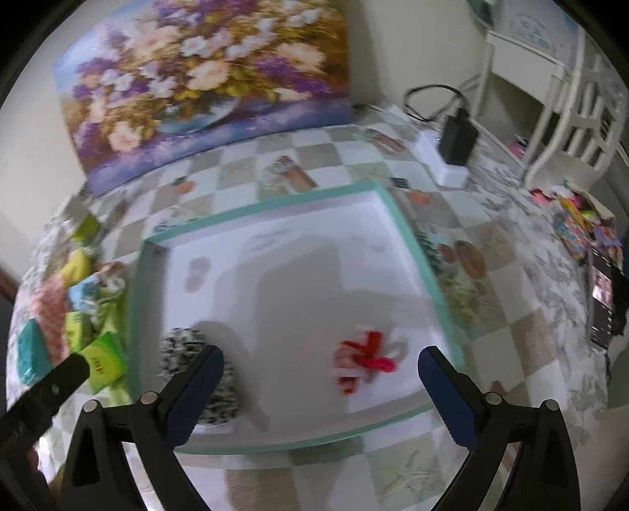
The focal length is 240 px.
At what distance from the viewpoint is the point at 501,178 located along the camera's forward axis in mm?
323

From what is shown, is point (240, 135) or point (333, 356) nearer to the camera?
point (333, 356)

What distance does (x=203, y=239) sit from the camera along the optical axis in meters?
0.267

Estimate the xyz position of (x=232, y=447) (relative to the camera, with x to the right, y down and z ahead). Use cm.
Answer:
(-7.5, 14.9, 16.2)

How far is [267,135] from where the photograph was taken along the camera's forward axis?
38.5 cm

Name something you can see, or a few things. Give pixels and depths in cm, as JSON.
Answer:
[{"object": "white box", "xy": [444, 164], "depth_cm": 28.7}, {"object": "teal-rimmed tray", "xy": [407, 239], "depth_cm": 23.1}, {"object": "counter", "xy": [346, 475], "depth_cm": 14.9}]

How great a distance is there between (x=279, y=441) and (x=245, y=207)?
23.5cm

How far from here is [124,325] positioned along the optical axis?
8.54 inches

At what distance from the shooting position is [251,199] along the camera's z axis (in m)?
0.297

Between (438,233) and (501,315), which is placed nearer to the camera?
(501,315)

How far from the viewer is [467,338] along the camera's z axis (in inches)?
7.95

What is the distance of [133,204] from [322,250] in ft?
1.188

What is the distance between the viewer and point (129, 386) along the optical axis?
0.158 meters

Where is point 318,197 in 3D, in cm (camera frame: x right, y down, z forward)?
(0.0, -8.9, 26.3)

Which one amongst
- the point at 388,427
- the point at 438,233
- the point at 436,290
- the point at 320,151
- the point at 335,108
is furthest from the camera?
the point at 335,108

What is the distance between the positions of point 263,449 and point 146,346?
0.537 ft

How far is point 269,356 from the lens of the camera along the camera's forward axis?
0.202 m

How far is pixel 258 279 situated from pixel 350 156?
9.12 inches
